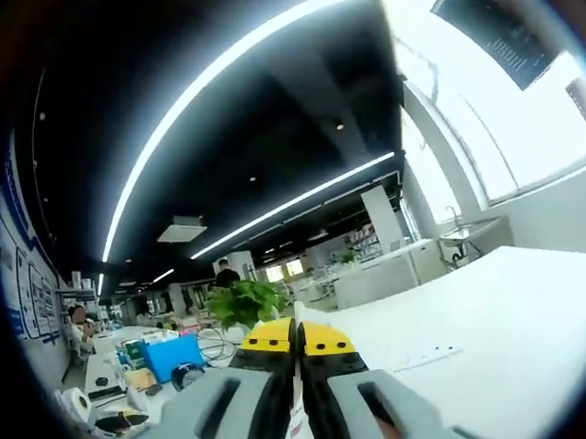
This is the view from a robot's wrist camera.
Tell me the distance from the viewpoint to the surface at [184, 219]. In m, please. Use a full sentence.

From the lens, the surface at [184, 219] is about 3.639 meters away.

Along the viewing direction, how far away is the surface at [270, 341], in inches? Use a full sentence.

Along the camera's viewing axis, the surface at [270, 341] is 3.1 inches out.

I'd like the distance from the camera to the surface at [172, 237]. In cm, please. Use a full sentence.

The distance between the lens and the surface at [172, 237] is 385.9 centimeters.

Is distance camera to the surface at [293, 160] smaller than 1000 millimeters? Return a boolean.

false

